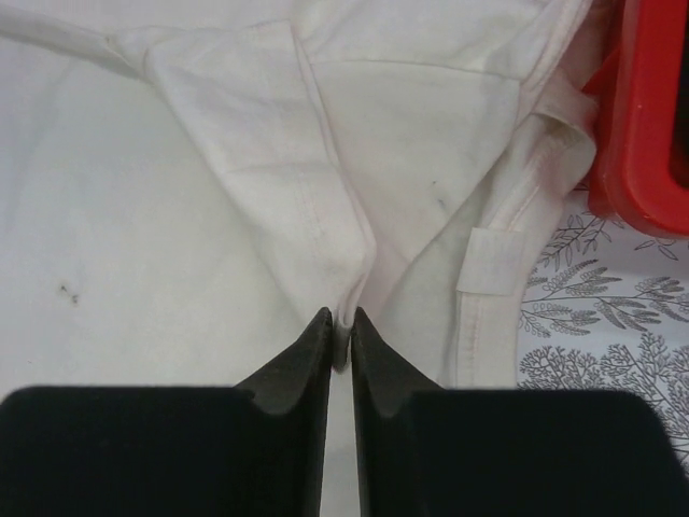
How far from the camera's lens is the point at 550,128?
196 millimetres

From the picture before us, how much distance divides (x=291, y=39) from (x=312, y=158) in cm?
6.8

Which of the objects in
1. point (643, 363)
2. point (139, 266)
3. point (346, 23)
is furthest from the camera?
point (139, 266)

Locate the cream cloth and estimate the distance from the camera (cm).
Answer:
(341, 319), 13.4 cm

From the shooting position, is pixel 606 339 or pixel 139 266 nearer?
pixel 606 339

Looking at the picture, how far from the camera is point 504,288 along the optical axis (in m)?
0.21

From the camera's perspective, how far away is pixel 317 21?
225 millimetres

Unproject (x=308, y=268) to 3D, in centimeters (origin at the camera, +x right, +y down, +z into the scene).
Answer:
(-1.7, 0.2, 19.4)

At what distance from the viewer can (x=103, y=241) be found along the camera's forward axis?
0.25 m

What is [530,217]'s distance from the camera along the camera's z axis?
0.21 metres

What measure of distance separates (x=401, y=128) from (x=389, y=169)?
0.02 metres

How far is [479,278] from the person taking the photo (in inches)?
8.29

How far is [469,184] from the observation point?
20.3cm

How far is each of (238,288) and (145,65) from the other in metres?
0.13

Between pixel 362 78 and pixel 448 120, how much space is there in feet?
0.16

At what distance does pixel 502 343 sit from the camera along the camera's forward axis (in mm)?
208

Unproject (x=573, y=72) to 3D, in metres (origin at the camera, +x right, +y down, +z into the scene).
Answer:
(0.111, -0.092, 0.202)

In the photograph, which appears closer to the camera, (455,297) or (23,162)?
(455,297)
